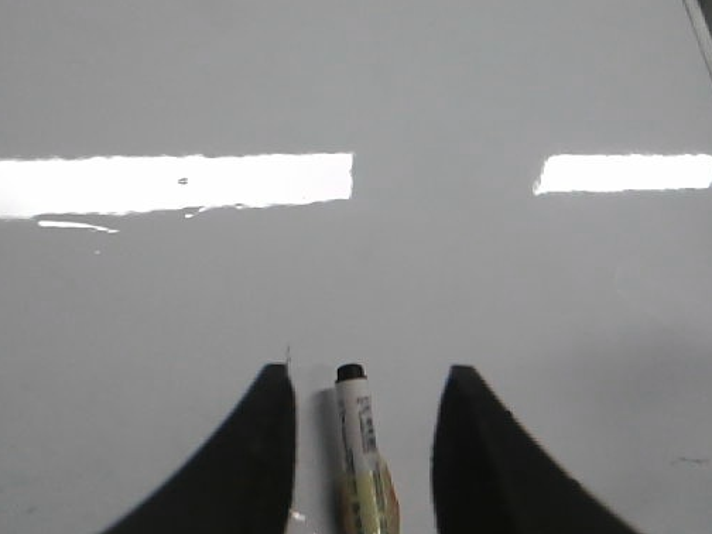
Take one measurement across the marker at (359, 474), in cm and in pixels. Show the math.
True size ≈ 2.3 cm
Edge pixels: (343, 476), (388, 471)
Apparent size = √((388 − 343)² + (476 − 471)²) = 45 px
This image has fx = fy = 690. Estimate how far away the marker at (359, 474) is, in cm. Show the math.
Distance = focal length × true size ÷ apparent size = 690 × 2.3 ÷ 45 = 35.3 cm
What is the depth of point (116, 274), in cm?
32.1
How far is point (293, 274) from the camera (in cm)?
36.4
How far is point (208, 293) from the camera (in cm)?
33.9
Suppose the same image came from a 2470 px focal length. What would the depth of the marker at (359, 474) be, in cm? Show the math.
Distance = focal length × true size ÷ apparent size = 2470 × 2.3 ÷ 45 = 126.2 cm
